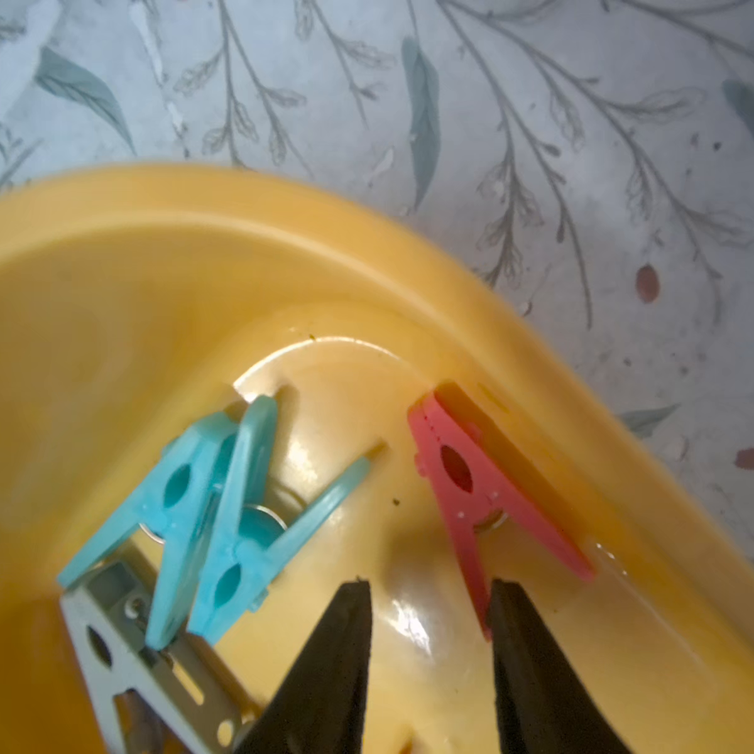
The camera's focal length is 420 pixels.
- the grey clothespin at x=136, y=658 side relative to gripper (left/right): left
- sideways alignment to the red clothespin at x=472, y=497: right by 0.009 m
- the red clothespin at x=472, y=497 depth along approach from fingertips: 0.011 m
- camera range to the grey clothespin at x=136, y=658: 0.103 m
